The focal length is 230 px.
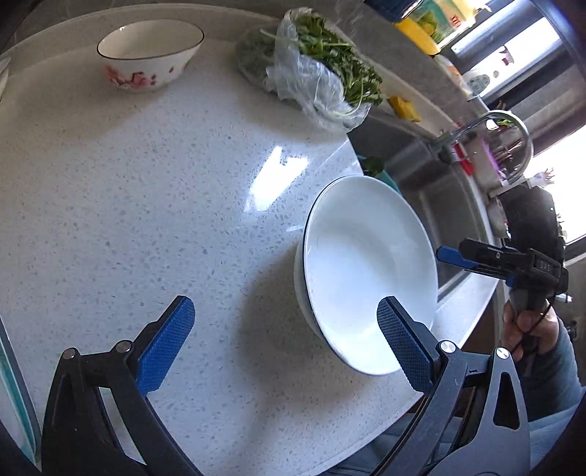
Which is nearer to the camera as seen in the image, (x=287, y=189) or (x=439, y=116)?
(x=287, y=189)

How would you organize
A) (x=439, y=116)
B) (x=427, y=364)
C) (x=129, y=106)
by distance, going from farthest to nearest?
(x=439, y=116)
(x=129, y=106)
(x=427, y=364)

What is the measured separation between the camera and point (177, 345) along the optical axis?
82 millimetres

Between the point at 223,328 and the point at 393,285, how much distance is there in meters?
0.182

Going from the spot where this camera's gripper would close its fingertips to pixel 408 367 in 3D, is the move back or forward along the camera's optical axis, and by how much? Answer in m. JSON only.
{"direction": "back", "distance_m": 0.060}

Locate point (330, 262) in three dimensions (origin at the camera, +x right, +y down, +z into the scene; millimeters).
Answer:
(40, 16, 215)

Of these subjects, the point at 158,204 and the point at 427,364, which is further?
the point at 158,204

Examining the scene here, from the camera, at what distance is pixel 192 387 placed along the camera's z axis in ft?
0.495

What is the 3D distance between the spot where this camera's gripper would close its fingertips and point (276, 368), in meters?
0.105

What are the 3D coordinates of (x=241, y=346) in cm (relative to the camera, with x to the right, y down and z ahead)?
(-4.3, 9.1, 18.3)

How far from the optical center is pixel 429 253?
0.214m

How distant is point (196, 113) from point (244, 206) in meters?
0.138

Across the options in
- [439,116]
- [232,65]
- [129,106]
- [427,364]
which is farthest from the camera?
[439,116]

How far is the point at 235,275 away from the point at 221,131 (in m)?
0.168

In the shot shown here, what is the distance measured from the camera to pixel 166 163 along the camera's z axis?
190mm

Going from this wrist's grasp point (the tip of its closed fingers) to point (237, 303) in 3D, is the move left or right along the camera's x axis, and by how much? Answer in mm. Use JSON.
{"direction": "left", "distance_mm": 47}

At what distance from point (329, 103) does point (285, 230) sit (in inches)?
7.49

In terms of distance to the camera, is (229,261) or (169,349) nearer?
(169,349)

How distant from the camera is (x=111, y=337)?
128mm

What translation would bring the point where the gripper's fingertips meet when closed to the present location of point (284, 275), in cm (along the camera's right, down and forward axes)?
(-0.5, -0.5, 9.1)

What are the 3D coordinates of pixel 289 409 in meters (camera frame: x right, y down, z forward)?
(-0.001, 0.170, 0.187)

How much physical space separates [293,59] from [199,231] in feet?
0.795

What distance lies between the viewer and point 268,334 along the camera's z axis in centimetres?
19.9

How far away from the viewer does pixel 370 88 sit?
0.280 m

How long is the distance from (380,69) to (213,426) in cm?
76.1

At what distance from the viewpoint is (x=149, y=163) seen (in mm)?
181

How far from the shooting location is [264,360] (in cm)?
18.9
